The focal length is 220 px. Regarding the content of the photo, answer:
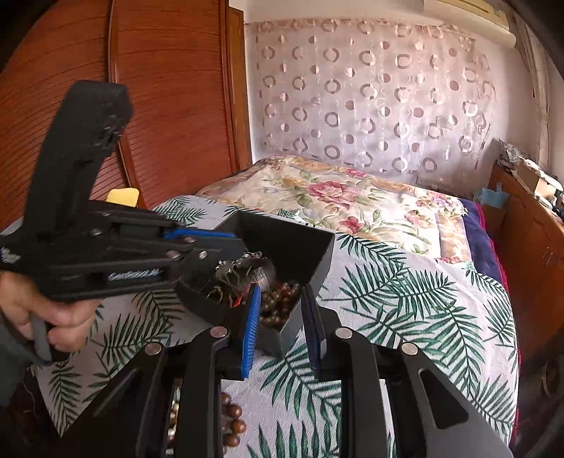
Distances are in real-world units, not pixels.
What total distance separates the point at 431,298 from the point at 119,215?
32.1 cm

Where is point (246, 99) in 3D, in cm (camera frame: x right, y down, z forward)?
(-35.5, -143.7, 191.7)

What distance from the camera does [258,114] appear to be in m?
2.009

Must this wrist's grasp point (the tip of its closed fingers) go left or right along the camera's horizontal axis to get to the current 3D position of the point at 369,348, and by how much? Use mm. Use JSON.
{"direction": "right", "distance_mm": 32}

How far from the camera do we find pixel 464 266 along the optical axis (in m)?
0.562

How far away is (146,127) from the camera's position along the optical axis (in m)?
0.729

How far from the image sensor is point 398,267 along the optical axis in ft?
0.829

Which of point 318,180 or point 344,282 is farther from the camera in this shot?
point 318,180

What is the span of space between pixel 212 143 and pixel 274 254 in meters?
1.105

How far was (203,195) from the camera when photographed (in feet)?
3.125

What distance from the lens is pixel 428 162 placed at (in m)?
1.507

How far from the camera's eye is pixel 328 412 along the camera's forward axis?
0.130m

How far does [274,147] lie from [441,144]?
5.457 ft

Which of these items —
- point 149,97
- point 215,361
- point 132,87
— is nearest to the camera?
point 215,361

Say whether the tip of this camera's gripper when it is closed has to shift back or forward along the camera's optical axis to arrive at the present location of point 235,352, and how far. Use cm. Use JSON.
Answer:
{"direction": "back", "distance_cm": 6.0}

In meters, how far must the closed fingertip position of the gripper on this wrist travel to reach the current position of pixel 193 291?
0.085

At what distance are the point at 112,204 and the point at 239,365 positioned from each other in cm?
16.2

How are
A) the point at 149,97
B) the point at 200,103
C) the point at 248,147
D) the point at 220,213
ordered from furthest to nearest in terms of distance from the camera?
the point at 248,147, the point at 200,103, the point at 149,97, the point at 220,213

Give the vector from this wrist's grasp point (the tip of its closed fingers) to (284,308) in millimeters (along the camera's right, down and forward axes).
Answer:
(3, 32, 74)

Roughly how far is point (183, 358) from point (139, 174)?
0.980 metres

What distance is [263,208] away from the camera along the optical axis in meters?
0.927

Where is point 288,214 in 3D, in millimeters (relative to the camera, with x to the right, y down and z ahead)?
(28, -83, 781)

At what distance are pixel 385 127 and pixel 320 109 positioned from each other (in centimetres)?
61.2

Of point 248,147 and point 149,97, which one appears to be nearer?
point 149,97

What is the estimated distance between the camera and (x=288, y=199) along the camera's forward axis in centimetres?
100.7

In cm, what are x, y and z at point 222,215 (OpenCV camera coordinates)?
(-10.5, -4.0, 37.7)
